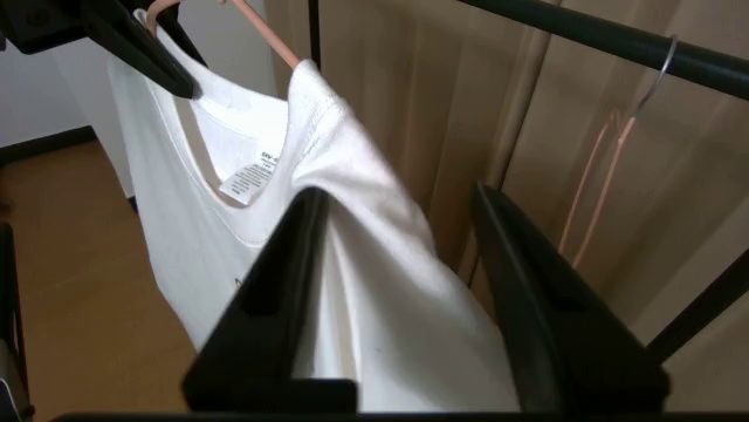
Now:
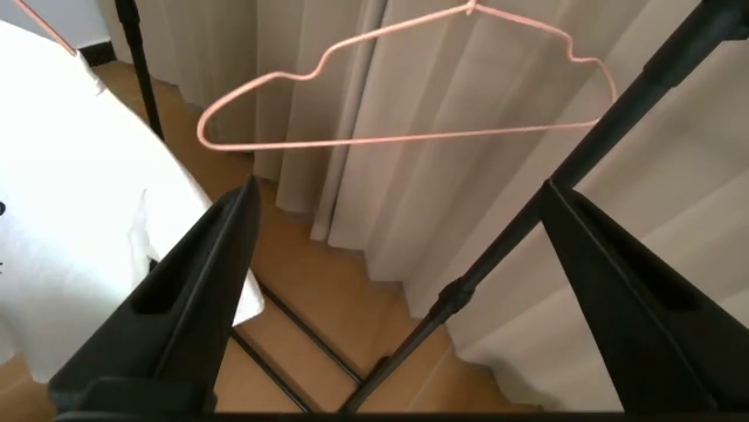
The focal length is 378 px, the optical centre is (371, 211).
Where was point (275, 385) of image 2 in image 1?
out of view
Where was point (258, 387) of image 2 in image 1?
out of view
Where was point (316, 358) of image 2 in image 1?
out of view
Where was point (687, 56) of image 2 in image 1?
out of view
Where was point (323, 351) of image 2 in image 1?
out of view
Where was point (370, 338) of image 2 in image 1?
out of view
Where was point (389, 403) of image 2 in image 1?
out of view
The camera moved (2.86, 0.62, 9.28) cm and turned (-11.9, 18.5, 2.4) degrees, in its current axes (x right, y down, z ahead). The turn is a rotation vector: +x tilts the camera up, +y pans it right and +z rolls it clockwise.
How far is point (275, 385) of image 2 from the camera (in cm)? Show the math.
In image 1: out of view, so can't triangulate
Depth by eye: about 108.2 cm
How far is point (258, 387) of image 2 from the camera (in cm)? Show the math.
In image 1: out of view, so can't triangulate
Depth by eye: about 106.9 cm
